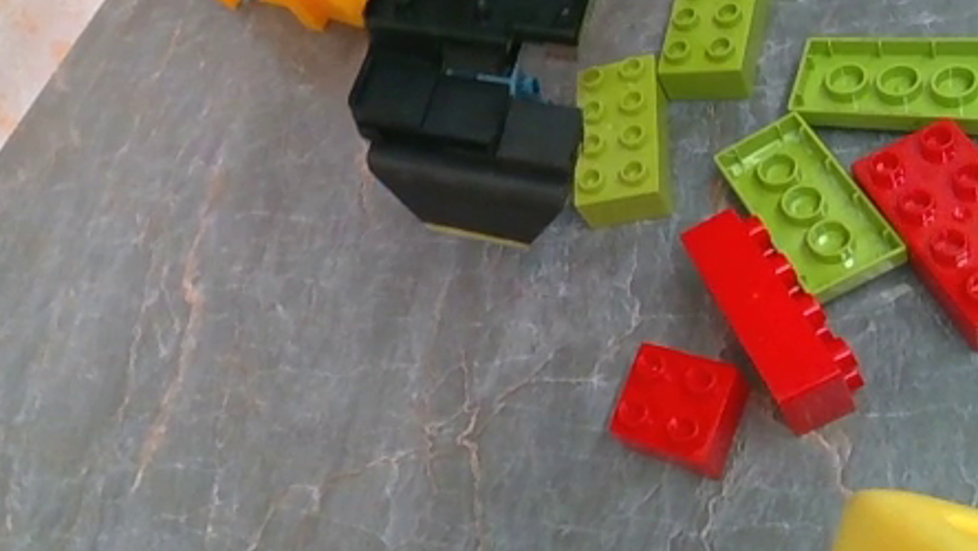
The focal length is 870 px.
Would the red square be cut away before the middle if you cropped the photo bit by bit from its right side?
Options: yes | no
yes

Would the left arm have the shorter reach to the red square, if arms stood at the photo's left and right edges?
Options: yes | no
no

